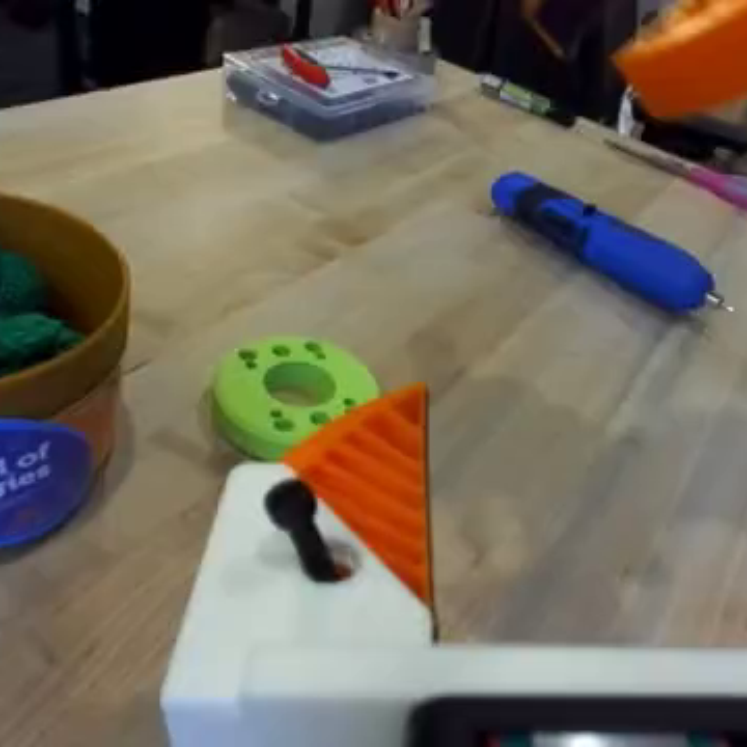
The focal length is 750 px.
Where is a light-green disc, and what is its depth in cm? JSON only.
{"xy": [289, 384], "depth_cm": 42.1}
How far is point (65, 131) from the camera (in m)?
0.612
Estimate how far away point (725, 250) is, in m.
0.725
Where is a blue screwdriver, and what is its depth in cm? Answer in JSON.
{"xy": [648, 266], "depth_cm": 58.5}
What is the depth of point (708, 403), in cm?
51.0
